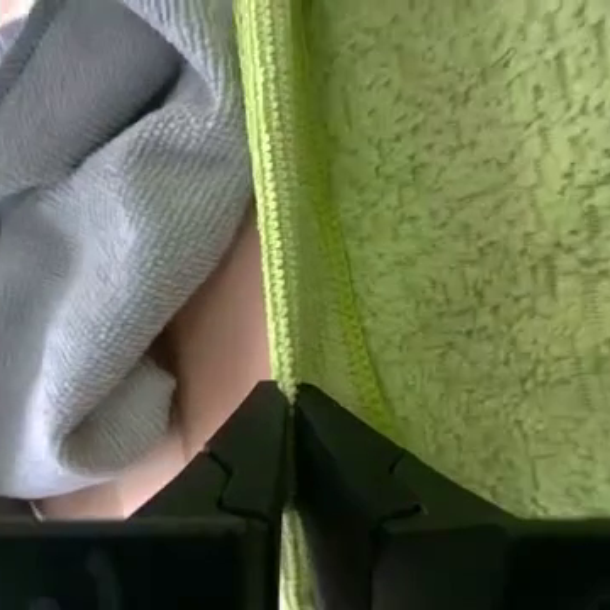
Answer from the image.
Measured from the fingertips, the cloth at (512, 146) is six centimetres away.
In my own camera frame, to point at the grey microfiber towel at (72, 187) I have to go up.
Looking down the gripper's axis, the fingertips are behind the grey microfiber towel at (72, 187) by five centimetres.
From the hand's current position, the grey microfiber towel at (72, 187) is to the left.
